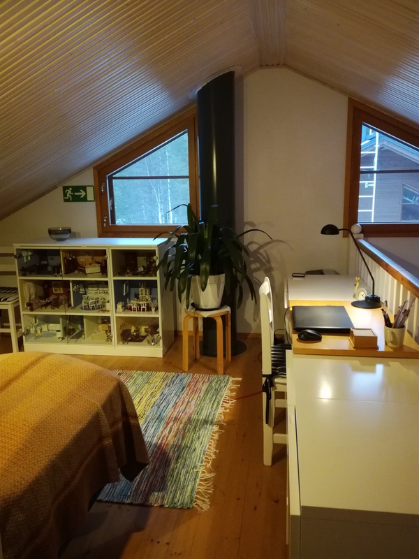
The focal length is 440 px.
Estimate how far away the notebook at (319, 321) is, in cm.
199.2
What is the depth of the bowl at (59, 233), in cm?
392.9
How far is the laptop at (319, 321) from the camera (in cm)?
199.2
